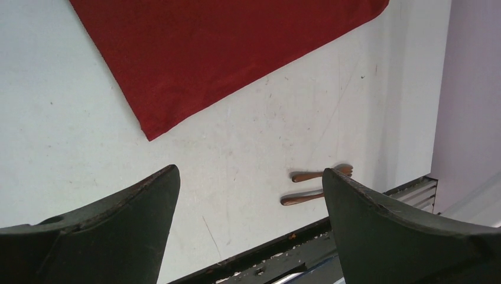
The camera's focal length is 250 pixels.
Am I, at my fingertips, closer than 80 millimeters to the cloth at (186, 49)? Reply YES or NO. NO
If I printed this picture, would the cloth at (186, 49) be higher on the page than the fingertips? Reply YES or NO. YES
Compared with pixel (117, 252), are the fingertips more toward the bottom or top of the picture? top
